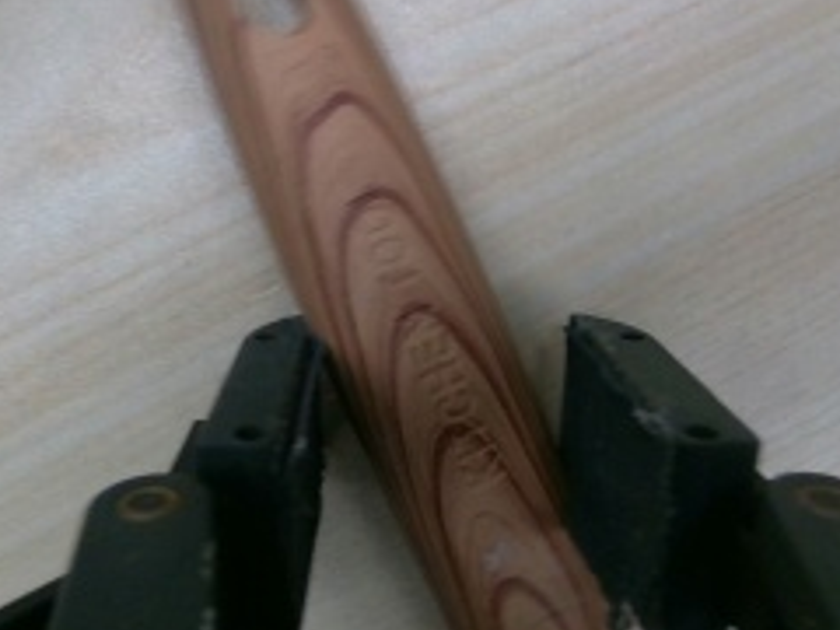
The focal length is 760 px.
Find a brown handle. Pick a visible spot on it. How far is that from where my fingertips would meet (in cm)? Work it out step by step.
Where the fingertips would meet: pixel (450, 365), depth: about 11.2 cm
Brown handle: pixel (390, 281), depth: about 10.0 cm
Ahead = object depth - fingertip depth = 10.0 - 11.2 = -1.2 cm
Right of the fingertips: about -0.9 cm
Down from the fingertips: about -1.2 cm
Straight-line distance = sqrt(ahead^2 + right^2 + down^2) = sqrt((-1.2)^2 + (-0.9)^2 + (-1.2)^2) = 1.9 cm
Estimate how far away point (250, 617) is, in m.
0.073
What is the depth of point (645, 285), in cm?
10.7
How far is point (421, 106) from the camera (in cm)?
10.3
